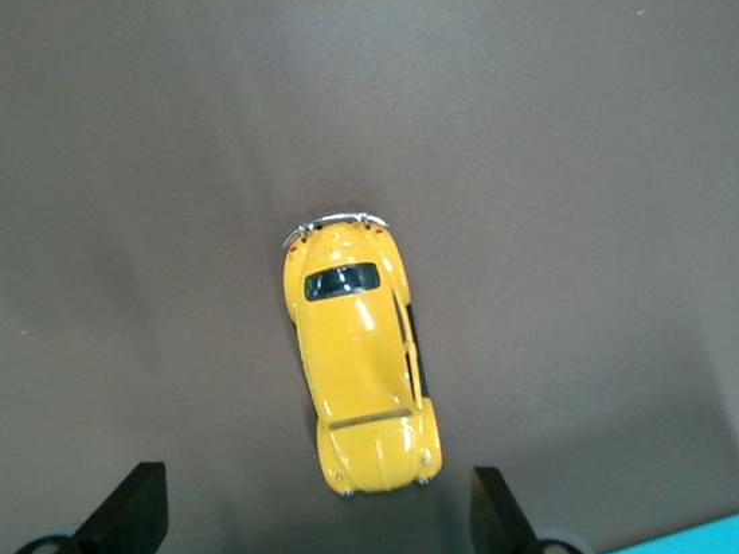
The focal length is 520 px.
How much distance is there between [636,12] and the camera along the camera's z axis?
0.657 ft

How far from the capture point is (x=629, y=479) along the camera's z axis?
0.710ft

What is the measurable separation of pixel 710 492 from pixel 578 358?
0.081 meters

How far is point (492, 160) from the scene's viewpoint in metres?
0.206

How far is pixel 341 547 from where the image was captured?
0.221 m

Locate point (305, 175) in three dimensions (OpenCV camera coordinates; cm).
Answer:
(-2.5, -4.0, 20.7)

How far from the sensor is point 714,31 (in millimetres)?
201

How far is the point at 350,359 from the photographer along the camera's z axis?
0.185m

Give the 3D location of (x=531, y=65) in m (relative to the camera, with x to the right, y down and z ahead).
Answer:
(0.062, -0.081, 0.202)

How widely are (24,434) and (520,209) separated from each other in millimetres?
229

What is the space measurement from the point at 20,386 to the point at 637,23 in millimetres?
289

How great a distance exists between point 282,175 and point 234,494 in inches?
5.35

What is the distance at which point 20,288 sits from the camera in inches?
8.34

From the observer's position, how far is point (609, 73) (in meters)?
0.202

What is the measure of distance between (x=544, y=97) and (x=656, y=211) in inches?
2.48

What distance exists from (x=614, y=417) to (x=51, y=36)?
274 mm

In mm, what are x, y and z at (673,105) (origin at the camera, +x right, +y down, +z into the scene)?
(117, -66, 203)

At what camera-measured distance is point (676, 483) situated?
21.6 centimetres
